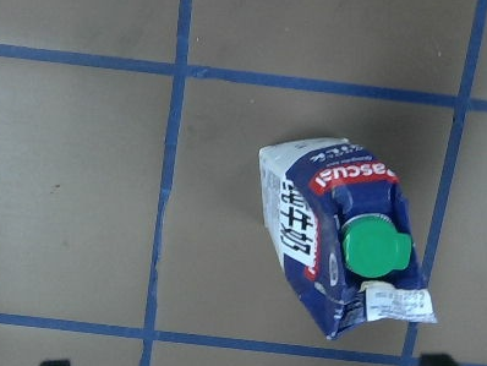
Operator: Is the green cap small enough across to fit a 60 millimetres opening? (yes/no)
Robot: yes
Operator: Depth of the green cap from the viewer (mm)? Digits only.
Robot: 298
